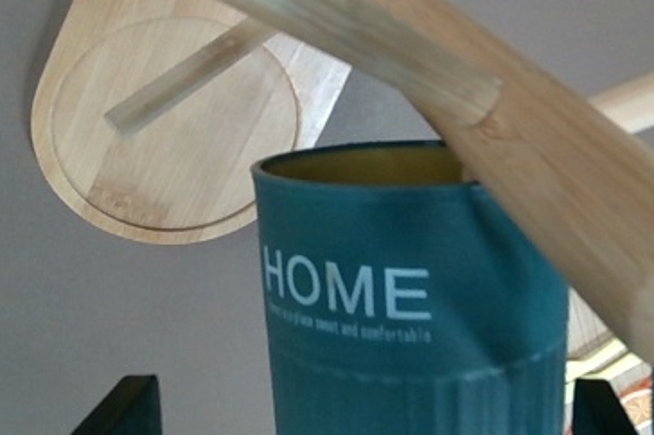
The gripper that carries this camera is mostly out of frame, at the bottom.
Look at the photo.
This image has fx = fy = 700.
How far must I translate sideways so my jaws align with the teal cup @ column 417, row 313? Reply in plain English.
The left/right displacement of the teal cup @ column 417, row 313 relative to the tool tip is 0.012 m to the right.
